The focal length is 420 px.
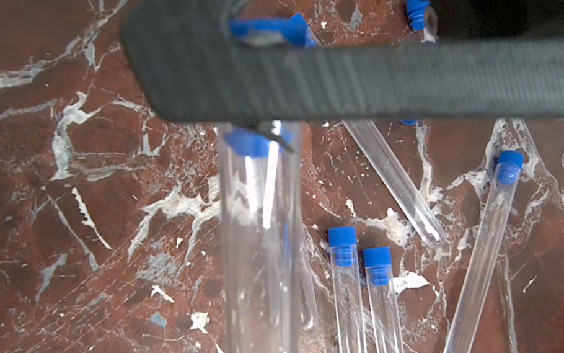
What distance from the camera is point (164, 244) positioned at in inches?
8.14

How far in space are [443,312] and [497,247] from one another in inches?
2.20

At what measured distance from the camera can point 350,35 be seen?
0.278 m

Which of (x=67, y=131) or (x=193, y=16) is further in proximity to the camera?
(x=67, y=131)

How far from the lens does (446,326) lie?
26.7 centimetres

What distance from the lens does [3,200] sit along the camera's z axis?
18.2 centimetres

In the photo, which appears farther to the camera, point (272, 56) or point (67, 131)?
point (67, 131)

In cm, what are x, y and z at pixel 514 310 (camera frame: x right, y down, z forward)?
(16.1, 8.7, 29.2)

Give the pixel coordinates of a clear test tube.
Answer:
(258, 277)

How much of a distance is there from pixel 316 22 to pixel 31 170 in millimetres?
181

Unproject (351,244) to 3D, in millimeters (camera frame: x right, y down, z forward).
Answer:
(38, 36, 232)

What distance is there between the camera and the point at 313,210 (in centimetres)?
24.4

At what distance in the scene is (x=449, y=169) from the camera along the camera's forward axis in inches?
11.44

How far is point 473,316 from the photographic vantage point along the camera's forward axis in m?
0.270

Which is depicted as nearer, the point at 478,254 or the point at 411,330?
the point at 411,330

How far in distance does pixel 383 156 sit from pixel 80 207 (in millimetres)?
178

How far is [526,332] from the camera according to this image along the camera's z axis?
0.292 meters

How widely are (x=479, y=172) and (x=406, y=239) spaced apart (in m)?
0.080
